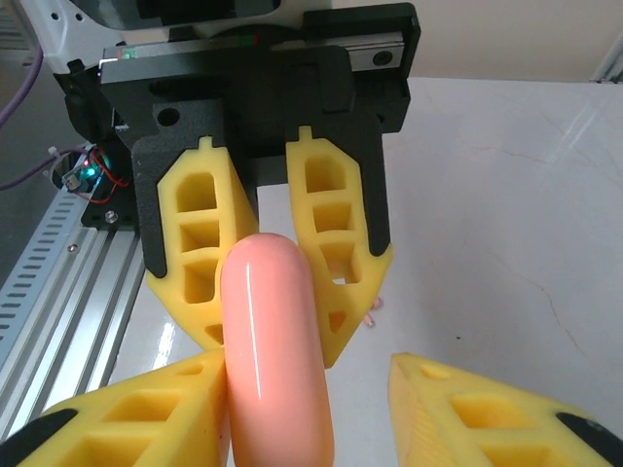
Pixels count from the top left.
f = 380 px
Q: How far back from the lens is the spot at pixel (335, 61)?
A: 10.5 cm.
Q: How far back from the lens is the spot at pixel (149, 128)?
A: 12.2 cm.
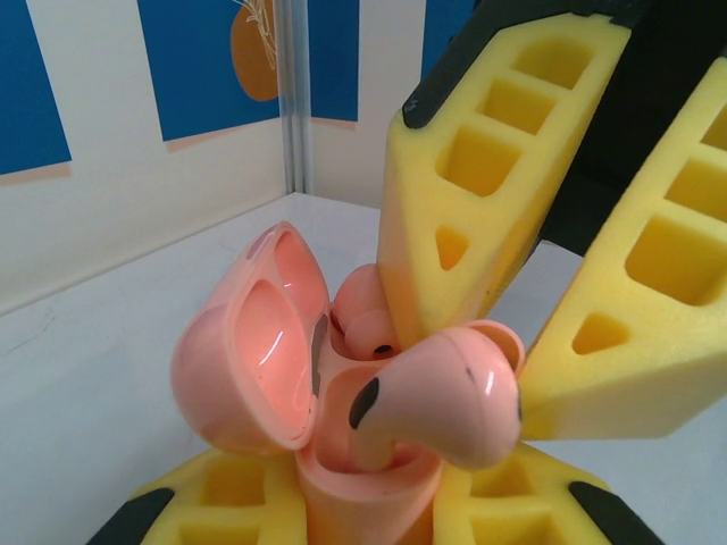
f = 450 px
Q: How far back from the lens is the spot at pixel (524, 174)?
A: 6.4 cm.
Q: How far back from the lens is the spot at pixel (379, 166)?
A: 78.2 cm.
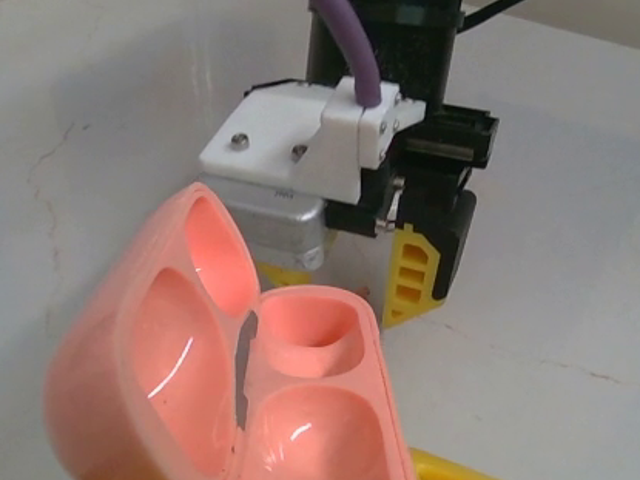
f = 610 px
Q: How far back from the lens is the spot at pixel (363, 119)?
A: 15.9 cm.
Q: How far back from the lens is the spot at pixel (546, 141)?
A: 45.5 cm.
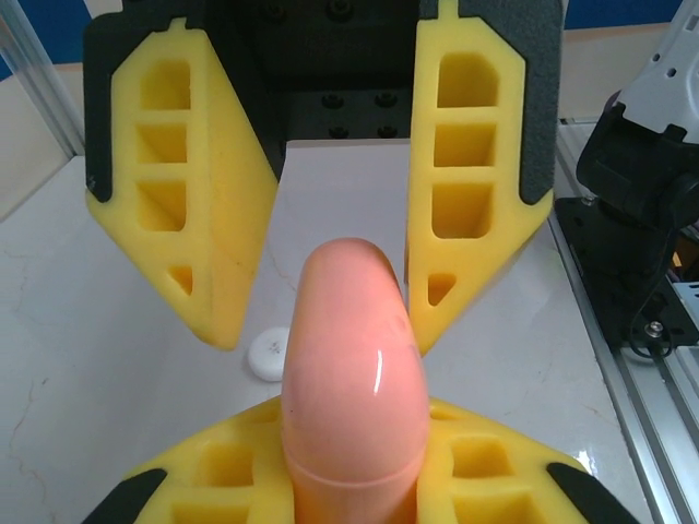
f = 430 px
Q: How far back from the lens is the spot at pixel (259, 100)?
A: 11.7 cm.
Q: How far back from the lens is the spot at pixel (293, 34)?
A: 10.7 cm.
